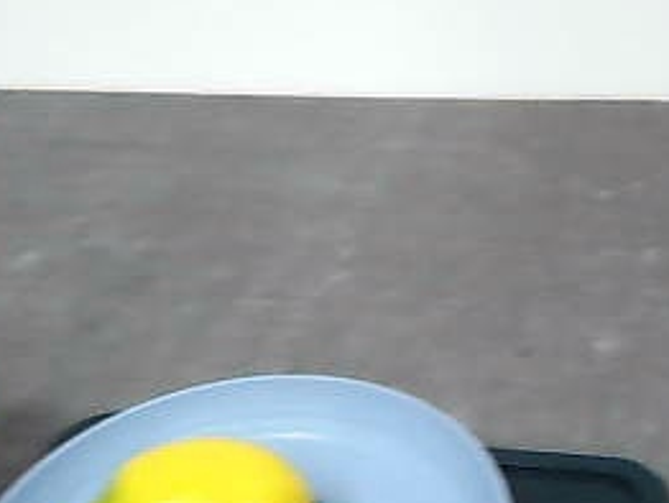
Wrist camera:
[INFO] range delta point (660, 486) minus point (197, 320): -0.16 m
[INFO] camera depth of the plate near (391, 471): 0.46 m
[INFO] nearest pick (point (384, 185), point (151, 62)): Point (384, 185)
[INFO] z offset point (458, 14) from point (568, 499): 0.33 m
